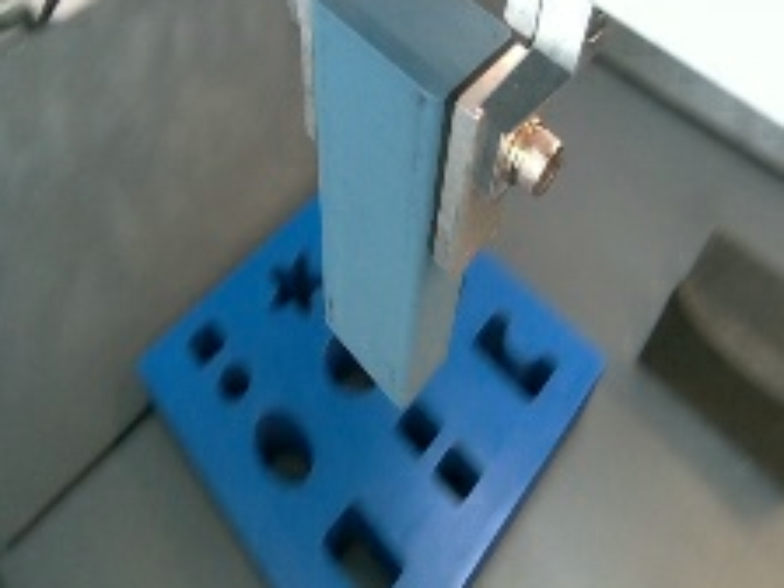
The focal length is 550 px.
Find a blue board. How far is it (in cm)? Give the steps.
Pixel: (365, 519)
Edge pixels: (208, 295), (489, 547)
Size in the image = √((489 − 208)² + (547 − 295)²) = 377 px
Actual size ≈ 23.0 cm
Depth = focal length × actual size / size in the image = 550 × 23.0 / 377 = 33.6 cm
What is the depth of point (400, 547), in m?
0.313
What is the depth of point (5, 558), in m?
0.363
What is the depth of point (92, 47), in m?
0.384
